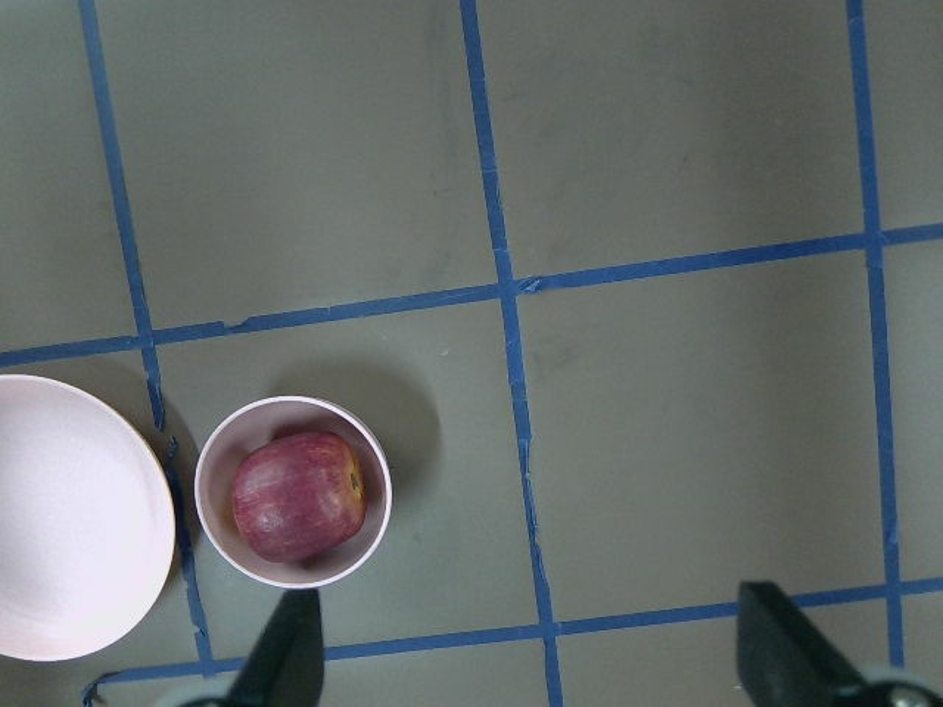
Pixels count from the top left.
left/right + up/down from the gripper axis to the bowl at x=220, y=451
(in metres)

Left 0.170 meters / down 0.027 meters.

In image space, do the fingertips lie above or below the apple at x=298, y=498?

Below.

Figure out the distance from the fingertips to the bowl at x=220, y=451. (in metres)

0.307 meters.

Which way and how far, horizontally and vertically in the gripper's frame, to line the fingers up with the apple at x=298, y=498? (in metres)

Left 0.115 meters / down 0.048 meters.

